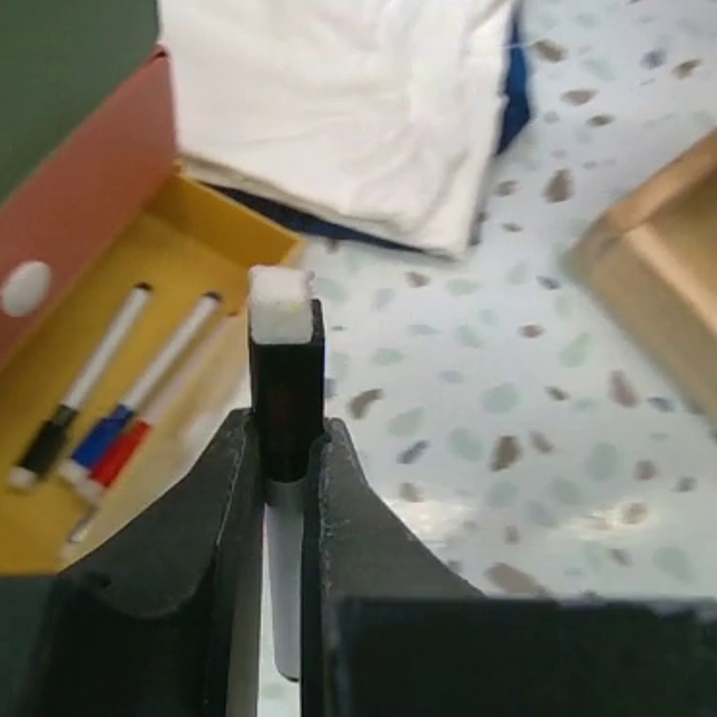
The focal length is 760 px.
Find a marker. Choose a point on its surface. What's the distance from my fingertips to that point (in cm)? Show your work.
Where the fingertips would meet: pixel (289, 432), depth ≈ 14.8 cm
Marker: pixel (45, 447), depth ≈ 33.2 cm
Forward = object depth - fingertip depth = 33.2 - 14.8 = 18.4 cm
Right of the fingertips ≈ -11.8 cm
Down from the fingertips ≈ 3.7 cm
Straight-line distance = sqrt(forward^2 + right^2 + down^2) = sqrt(18.4^2 + (-11.8)^2 + 3.7^2) = 22.2 cm
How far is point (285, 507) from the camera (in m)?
0.135
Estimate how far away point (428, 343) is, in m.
0.391
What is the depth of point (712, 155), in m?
0.391
